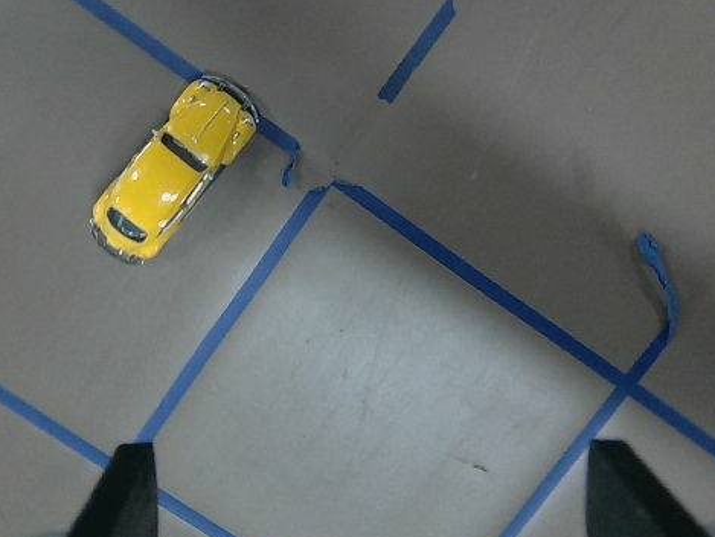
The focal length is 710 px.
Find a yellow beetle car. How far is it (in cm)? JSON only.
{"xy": [141, 209], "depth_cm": 40.5}
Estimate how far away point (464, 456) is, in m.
0.471
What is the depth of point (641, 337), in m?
0.462
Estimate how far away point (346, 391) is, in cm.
46.4
